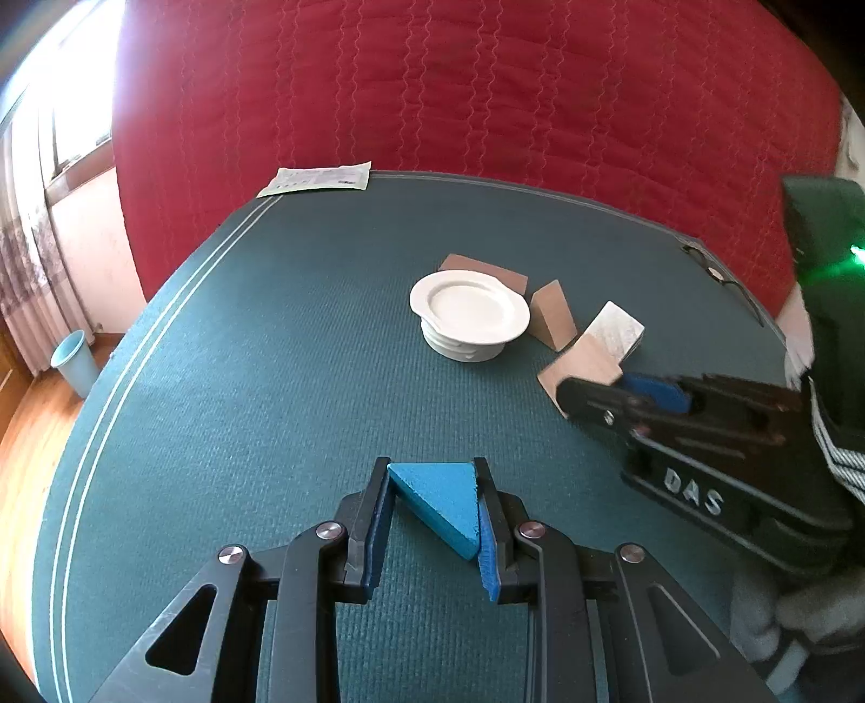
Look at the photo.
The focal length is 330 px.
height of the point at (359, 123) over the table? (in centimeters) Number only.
7.8
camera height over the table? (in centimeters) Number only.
12.8
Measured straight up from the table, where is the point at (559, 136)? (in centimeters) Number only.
9.5
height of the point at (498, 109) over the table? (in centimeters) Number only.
11.8
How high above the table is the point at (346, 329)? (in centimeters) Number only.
0.0
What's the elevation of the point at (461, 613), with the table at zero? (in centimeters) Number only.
0.0
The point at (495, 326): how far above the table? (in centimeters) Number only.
2.0
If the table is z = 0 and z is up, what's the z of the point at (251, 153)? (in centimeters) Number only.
4.4
